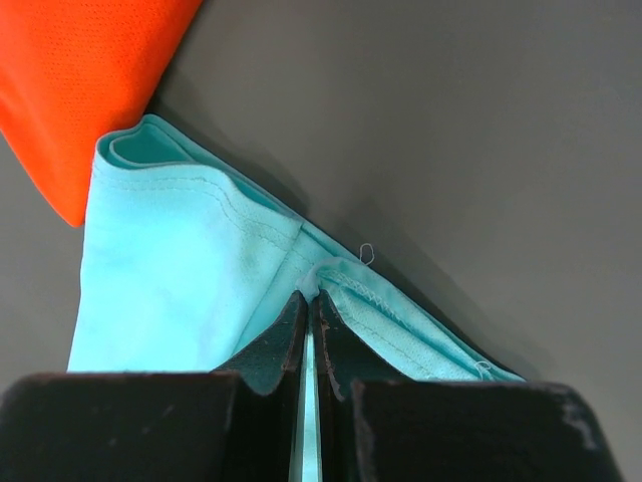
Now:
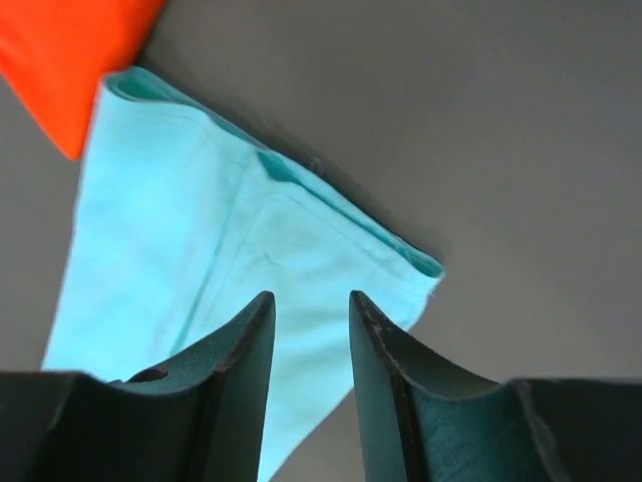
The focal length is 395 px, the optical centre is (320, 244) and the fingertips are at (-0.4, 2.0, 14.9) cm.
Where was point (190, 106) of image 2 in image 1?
[206, 166]
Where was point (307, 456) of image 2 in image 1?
out of view
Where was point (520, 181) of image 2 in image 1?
out of view
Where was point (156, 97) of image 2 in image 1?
[166, 157]
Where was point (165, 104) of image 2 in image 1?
[173, 167]
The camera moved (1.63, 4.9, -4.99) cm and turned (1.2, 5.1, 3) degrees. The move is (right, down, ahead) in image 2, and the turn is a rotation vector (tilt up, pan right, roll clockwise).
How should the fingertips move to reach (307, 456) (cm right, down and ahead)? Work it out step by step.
In image 1: out of view, so can't triangulate
Estimated depth: about 30.4 cm
Right of the camera: about -1.0 cm
Down from the camera: about 16.5 cm
From the fingertips = (right, down, depth) - fingertips = (-1.0, 16.5, 30.4) - (-0.4, 2.0, 14.9) = (-0.6, 14.5, 15.5) cm
Would the fingertips close on that exact spot? no
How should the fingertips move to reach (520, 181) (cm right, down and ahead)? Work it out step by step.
In image 1: out of view, so can't triangulate
Estimated depth: about 18.5 cm
Right of the camera = (x - centre x) * depth / focal length = (520 - 320) * 18.5 / 395 = 9.4 cm
Down from the camera = (y - centre y) * depth / focal length = (181 - 244) * 18.5 / 395 = -3.0 cm
From the fingertips = (right, down, depth) - fingertips = (9.4, -3.0, 18.5) - (-0.4, 2.0, 14.9) = (9.8, -5.0, 3.6) cm
Would the fingertips close on that exact spot? no
